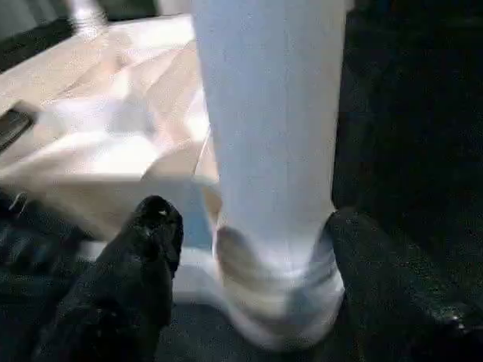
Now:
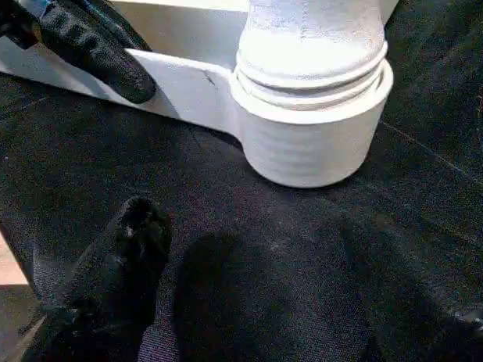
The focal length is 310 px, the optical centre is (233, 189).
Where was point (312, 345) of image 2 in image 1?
out of view
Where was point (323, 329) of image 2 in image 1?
out of view
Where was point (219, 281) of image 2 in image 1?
out of view
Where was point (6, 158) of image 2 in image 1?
out of view
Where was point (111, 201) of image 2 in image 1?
out of view
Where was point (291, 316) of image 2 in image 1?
out of view
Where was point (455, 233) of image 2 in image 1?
out of view
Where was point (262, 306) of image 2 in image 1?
out of view
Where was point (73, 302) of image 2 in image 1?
on the gripper
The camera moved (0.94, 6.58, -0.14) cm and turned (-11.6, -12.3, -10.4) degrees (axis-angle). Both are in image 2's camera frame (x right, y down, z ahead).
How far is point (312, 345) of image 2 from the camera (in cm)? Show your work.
Match in image 1: out of view, so can't triangulate
Estimated depth ≈ 10.5 cm
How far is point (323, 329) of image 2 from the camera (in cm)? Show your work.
Match in image 1: out of view, so can't triangulate
Estimated depth ≈ 10.7 cm
